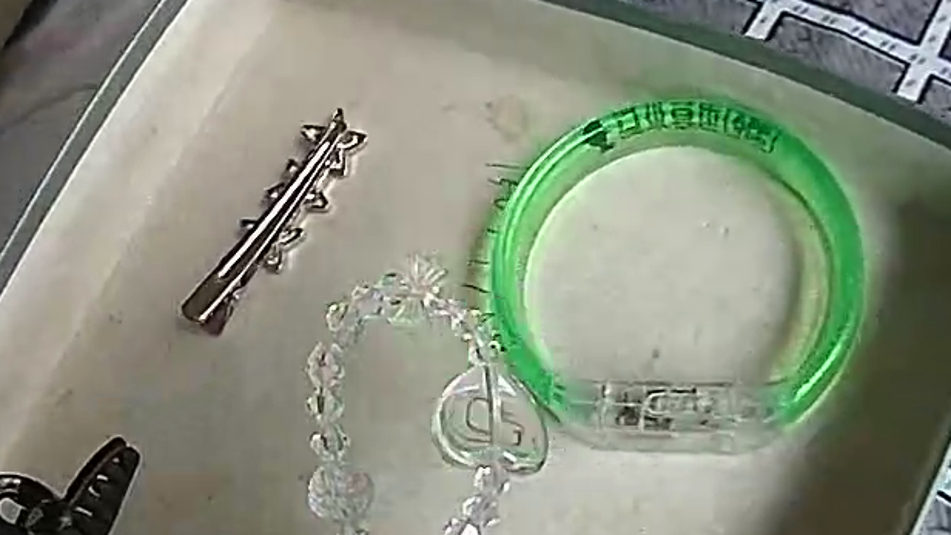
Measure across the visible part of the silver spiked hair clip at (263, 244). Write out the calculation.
True size ≈ 6.3 cm
Edges: (203, 331), (348, 122)
Size in pixels = √((348 − 203)² + (331 − 122)²) = 254 px
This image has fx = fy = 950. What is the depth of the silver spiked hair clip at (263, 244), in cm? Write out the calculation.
Depth = focal length × true size / size in pixels = 950 × 6.3 / 254 = 23.6 cm
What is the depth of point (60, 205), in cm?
23.6
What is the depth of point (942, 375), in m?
0.17
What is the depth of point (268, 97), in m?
0.25
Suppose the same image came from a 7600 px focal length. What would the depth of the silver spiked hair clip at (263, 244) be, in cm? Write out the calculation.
Depth = focal length × true size / size in pixels = 7600 × 6.3 / 254 = 188.5 cm
